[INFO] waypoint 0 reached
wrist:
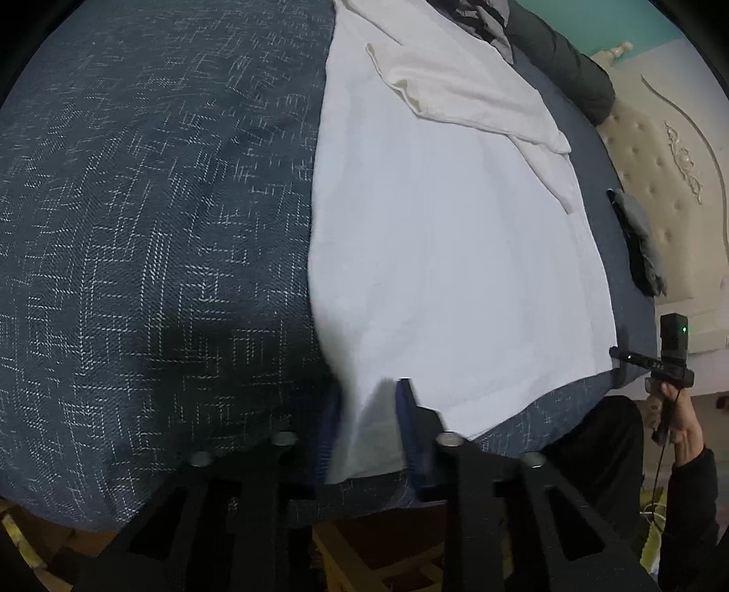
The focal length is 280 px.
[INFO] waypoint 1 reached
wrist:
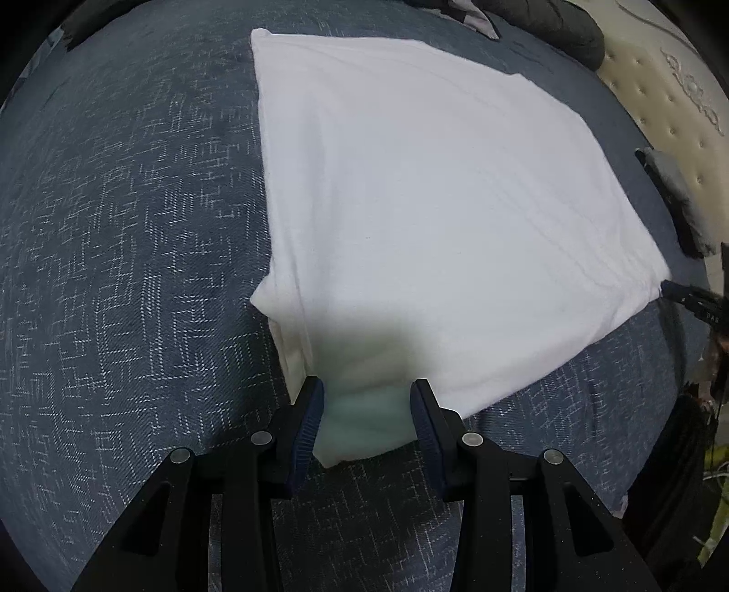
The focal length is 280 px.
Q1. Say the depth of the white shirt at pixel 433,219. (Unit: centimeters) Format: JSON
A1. {"estimate_cm": 14.2}

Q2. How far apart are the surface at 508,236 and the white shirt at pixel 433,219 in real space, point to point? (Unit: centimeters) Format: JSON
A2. {"estimate_cm": 5.3}

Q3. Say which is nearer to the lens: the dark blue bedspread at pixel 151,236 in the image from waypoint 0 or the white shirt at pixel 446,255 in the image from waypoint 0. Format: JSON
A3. {"estimate": "dark blue bedspread"}

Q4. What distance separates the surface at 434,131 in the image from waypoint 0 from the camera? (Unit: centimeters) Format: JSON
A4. {"estimate_cm": 21.0}

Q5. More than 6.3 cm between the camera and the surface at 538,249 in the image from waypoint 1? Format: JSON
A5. {"estimate": true}

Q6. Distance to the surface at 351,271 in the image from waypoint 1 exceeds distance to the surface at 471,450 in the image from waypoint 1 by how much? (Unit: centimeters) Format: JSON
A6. {"estimate_cm": 5.5}

